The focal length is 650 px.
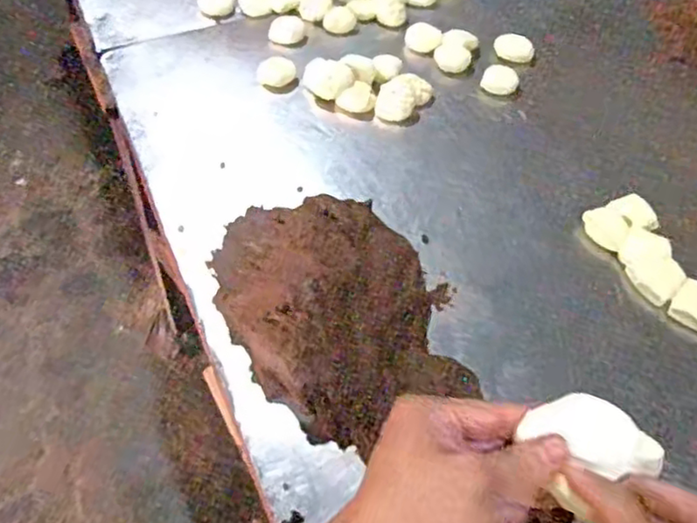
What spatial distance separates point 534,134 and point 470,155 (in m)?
0.117

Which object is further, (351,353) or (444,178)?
(444,178)

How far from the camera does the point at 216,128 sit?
0.925m

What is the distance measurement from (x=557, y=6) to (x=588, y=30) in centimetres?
7.7

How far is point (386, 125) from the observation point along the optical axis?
0.945m

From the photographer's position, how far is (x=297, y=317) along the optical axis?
66.2 cm

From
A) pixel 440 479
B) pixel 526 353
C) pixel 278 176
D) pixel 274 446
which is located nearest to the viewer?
pixel 440 479

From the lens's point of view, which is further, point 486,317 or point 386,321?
point 486,317

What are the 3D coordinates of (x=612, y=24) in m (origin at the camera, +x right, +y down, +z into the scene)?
(0.460, -0.414, 1.096)

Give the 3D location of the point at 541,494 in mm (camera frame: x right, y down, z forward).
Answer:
(99, 117, 365)

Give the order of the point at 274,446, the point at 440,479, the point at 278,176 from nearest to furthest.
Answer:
the point at 440,479, the point at 274,446, the point at 278,176

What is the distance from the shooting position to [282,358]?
0.675 meters

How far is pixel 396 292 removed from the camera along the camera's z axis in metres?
0.706

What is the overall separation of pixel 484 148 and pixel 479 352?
329 millimetres

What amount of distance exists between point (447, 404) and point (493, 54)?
0.825 metres

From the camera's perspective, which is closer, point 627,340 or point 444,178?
point 627,340

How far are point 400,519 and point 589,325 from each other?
0.521 metres

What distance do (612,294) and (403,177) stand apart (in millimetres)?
293

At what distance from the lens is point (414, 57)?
102.8cm

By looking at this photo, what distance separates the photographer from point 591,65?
1045 millimetres

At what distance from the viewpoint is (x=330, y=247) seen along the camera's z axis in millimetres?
684

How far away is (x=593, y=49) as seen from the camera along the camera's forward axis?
3.490ft

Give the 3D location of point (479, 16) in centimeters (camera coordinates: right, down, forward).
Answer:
(23.1, -43.1, 109.5)
